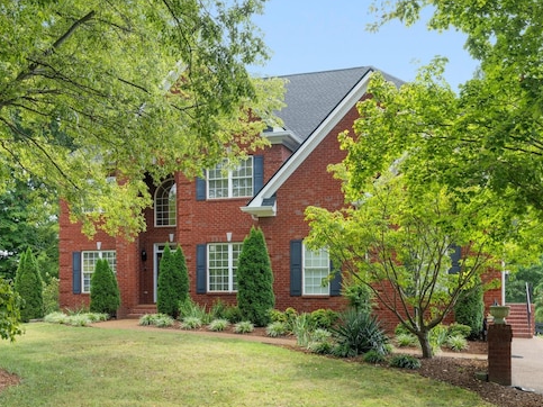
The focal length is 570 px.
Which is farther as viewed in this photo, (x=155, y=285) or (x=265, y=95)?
(x=155, y=285)

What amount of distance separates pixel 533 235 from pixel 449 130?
7.99ft

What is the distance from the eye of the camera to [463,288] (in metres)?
12.0

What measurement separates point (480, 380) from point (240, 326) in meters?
7.83

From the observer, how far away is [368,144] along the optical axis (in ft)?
29.9

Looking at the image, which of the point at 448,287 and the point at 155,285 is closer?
the point at 448,287

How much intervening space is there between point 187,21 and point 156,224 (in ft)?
54.0

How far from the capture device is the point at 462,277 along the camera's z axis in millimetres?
11828

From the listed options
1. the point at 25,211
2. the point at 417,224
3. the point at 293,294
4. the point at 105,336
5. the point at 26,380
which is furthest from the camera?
the point at 25,211

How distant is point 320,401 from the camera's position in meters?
8.46

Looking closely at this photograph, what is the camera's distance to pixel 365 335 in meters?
12.6

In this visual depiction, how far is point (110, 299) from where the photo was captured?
834 inches

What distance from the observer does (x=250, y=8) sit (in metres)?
7.85

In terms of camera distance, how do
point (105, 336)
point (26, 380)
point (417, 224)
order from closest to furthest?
point (26, 380) < point (417, 224) < point (105, 336)

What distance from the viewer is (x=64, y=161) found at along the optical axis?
1230 centimetres

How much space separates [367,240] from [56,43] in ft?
23.0

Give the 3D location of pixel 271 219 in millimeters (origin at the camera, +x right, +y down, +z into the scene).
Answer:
(0, 541, 19012)

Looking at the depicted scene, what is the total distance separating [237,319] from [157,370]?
7782 mm

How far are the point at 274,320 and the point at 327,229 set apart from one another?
246 inches

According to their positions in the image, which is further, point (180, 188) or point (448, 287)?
point (180, 188)

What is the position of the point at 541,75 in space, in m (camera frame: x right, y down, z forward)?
(2.96, -1.40, 6.23)

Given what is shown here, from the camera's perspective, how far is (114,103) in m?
9.94

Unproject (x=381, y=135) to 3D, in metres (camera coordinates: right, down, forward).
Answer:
(1.73, -1.07, 8.97)
